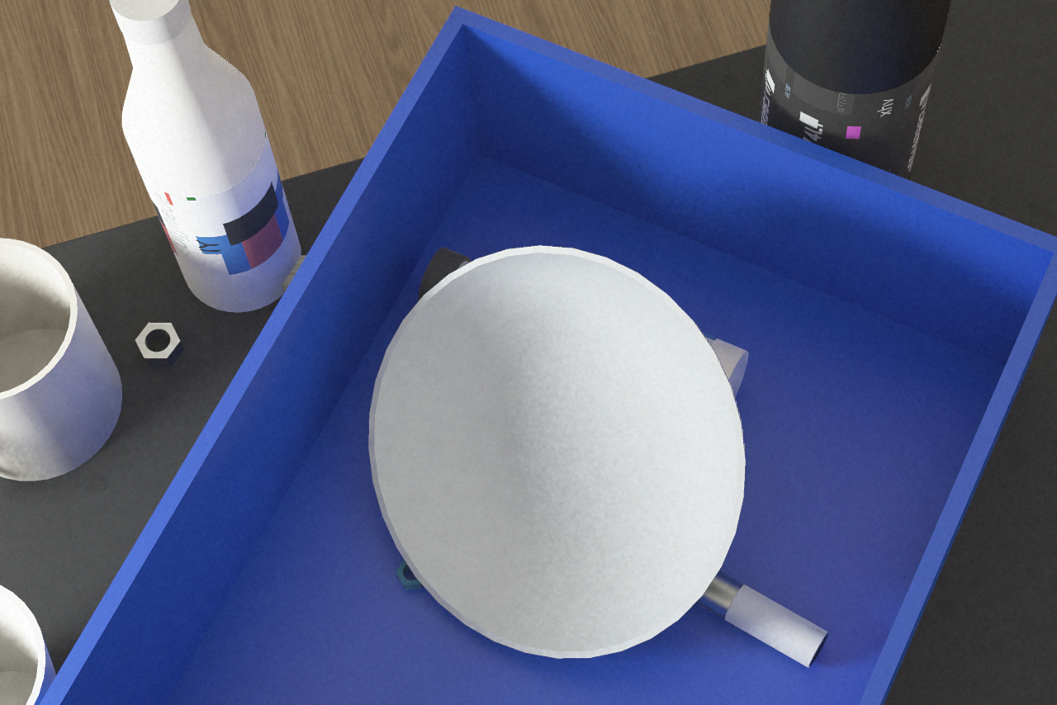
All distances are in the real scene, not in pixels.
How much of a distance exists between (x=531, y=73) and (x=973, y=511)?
0.29 meters

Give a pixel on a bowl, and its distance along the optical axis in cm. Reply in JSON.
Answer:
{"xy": [556, 451], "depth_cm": 97.0}

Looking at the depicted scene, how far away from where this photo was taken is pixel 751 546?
975 mm

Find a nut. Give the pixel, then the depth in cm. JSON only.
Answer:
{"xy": [154, 334], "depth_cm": 103.4}

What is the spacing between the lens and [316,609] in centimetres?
97.1

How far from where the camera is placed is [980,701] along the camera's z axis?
942 mm

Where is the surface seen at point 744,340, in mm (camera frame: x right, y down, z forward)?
(105, -6, 1020)

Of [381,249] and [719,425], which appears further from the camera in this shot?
[381,249]

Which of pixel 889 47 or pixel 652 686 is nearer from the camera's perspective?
pixel 889 47

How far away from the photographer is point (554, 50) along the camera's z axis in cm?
95.8

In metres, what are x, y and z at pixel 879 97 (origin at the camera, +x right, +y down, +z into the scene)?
(0.151, -0.110, 0.909)

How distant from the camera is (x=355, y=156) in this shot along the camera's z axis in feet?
6.72

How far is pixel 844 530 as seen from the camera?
3.203ft

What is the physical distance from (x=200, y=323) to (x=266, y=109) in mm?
1064

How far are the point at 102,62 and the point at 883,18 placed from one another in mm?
1379

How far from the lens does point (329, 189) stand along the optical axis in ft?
3.51

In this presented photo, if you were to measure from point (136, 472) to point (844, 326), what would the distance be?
1.143 ft

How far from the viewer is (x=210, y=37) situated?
211.6cm
